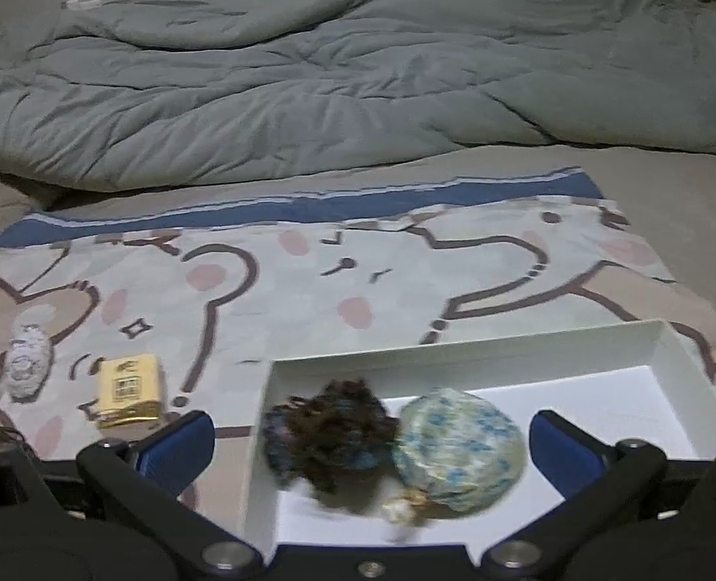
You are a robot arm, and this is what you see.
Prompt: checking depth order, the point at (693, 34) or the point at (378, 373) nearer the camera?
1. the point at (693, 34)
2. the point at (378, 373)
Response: 2

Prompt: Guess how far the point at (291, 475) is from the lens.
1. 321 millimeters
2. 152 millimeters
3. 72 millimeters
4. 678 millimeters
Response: 1

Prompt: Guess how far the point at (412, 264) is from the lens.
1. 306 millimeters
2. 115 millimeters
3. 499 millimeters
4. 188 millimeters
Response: 3

